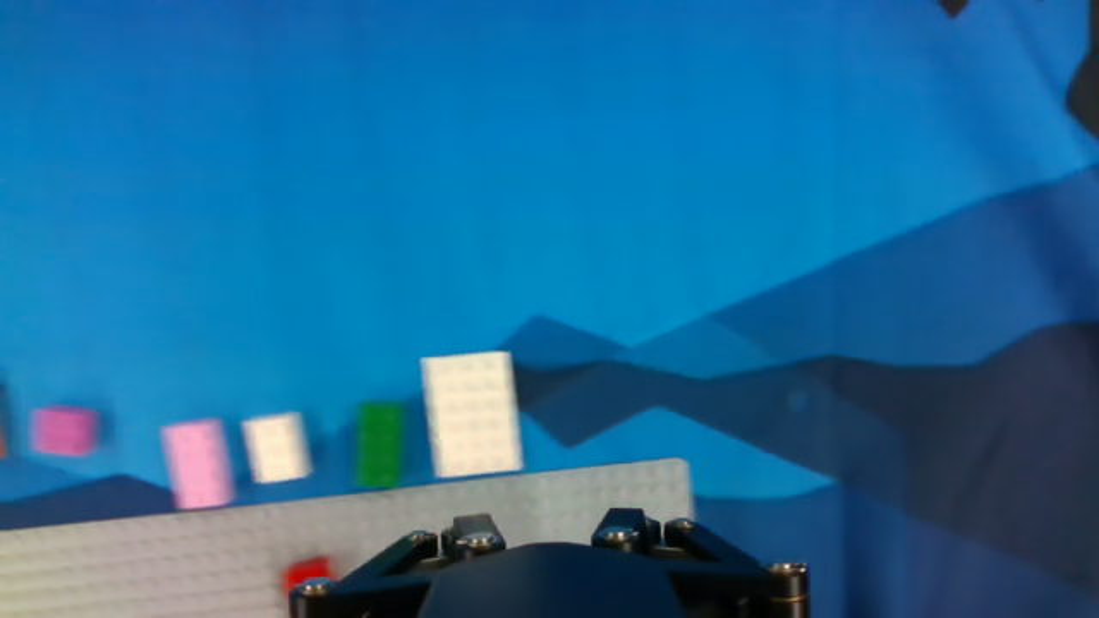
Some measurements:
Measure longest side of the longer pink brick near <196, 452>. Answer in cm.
3.2 centimetres
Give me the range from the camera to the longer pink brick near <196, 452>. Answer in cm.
29.6 centimetres
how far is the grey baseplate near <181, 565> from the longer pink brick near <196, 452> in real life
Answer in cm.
5.0 centimetres
